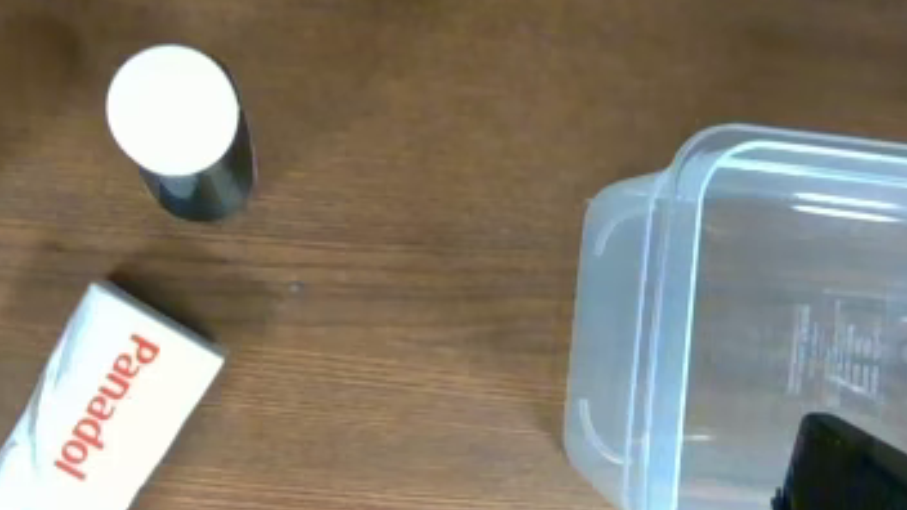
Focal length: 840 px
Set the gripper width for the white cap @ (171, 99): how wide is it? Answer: That'd be about 31 mm.
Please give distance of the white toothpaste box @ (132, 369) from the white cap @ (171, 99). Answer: ~112 mm
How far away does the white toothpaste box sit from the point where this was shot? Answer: I'd estimate 268 mm.
